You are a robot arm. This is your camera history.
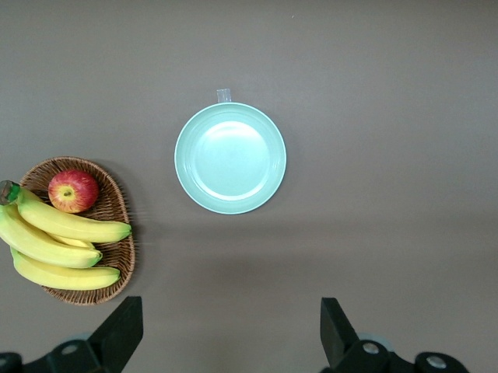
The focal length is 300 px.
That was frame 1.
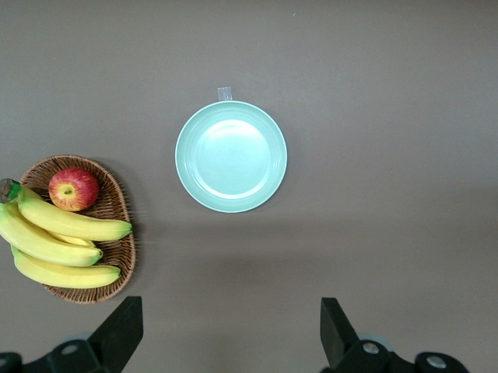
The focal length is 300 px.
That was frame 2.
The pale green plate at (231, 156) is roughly 19.9 cm across.
